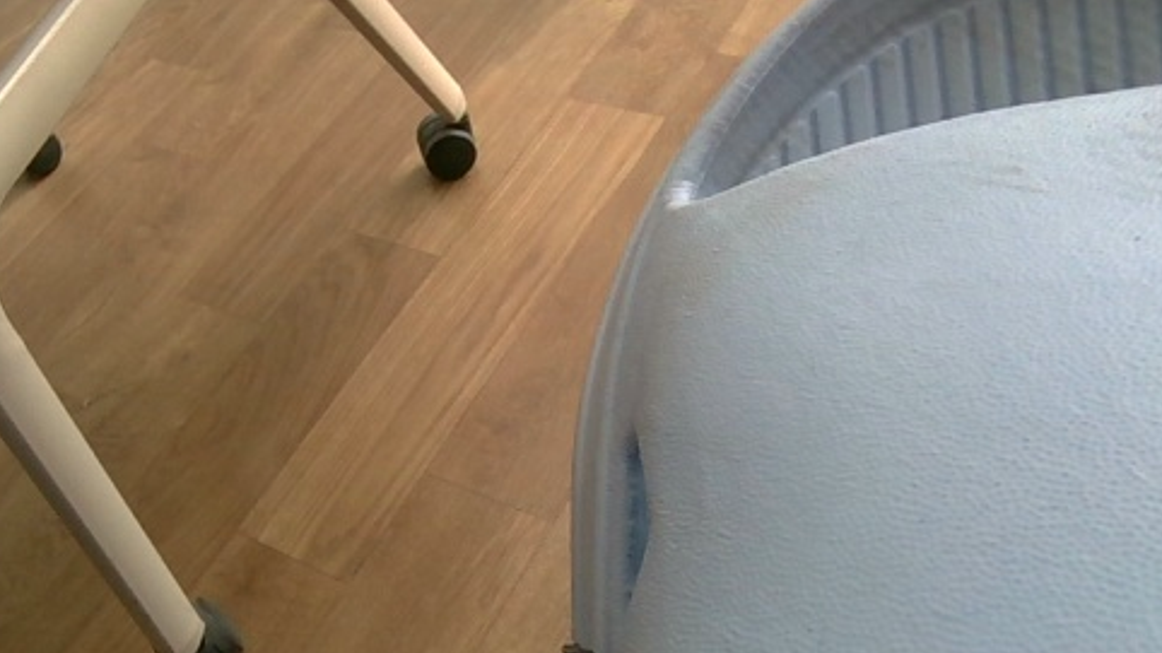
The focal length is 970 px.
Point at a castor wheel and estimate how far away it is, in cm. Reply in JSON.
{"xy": [444, 140], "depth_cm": 82.0}
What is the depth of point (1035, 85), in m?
0.124
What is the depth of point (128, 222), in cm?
92.3
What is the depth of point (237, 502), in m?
0.711
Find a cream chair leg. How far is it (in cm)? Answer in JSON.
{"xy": [10, 121], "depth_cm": 41.9}
